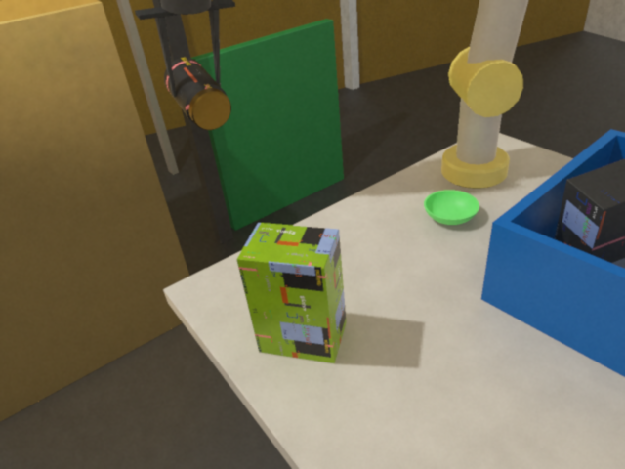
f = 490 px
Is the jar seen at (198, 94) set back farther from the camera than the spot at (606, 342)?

yes

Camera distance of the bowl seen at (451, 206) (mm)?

about 788 mm

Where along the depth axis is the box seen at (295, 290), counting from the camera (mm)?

about 510 mm

